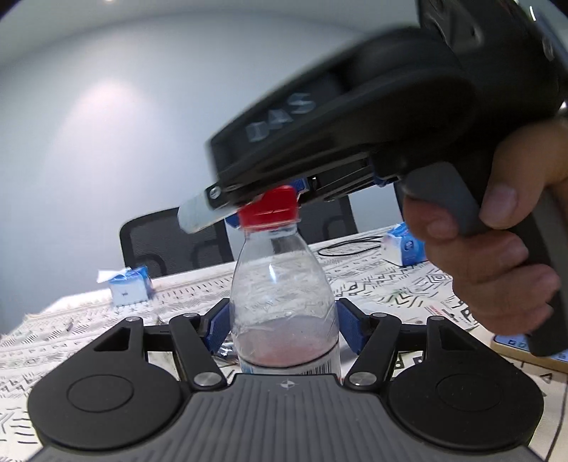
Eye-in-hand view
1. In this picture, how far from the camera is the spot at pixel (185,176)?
Maybe 65in.
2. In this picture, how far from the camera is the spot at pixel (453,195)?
Maybe 3in.
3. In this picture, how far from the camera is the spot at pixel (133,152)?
Maybe 60in.
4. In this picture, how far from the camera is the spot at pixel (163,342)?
Maybe 3in.
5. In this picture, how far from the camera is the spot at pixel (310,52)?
Maybe 75in.
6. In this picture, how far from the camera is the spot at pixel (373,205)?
Maybe 80in.
